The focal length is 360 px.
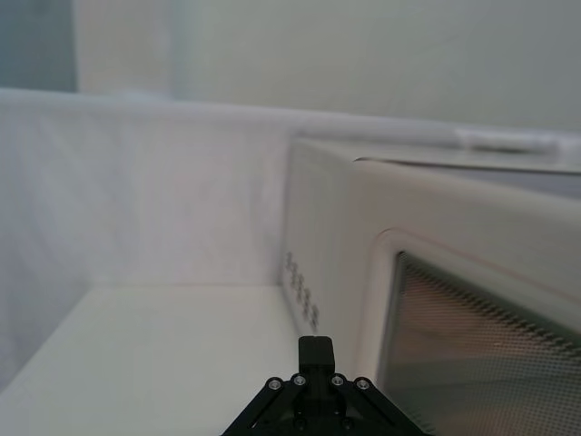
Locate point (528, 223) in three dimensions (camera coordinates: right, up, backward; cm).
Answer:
(11.0, -0.3, -16.7)

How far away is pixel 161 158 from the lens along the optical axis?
1.750 feet

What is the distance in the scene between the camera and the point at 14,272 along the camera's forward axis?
0.55 meters

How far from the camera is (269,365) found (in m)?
0.44

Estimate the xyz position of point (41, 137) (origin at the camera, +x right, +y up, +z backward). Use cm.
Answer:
(-35.1, 11.2, -49.7)

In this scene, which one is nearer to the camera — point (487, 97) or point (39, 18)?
point (39, 18)

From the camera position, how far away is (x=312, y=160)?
0.41 meters

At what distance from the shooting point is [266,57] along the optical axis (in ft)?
2.11

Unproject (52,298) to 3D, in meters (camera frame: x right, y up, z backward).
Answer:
(-0.384, -0.128, -0.569)

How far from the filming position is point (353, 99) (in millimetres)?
682

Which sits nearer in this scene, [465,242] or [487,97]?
[465,242]

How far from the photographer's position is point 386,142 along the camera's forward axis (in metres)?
0.58

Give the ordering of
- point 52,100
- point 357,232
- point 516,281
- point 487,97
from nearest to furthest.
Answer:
point 516,281, point 357,232, point 52,100, point 487,97

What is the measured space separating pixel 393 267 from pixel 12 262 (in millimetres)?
574

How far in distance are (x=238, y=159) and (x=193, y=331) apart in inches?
10.17

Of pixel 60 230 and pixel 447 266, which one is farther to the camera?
pixel 60 230

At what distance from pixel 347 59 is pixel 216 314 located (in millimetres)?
504

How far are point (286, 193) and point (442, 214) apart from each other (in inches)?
15.14

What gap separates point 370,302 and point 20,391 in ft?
1.19

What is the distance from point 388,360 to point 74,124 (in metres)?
0.50

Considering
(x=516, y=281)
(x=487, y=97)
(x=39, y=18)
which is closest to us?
(x=516, y=281)

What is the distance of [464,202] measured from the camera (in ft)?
0.65

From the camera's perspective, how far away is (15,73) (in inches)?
25.09
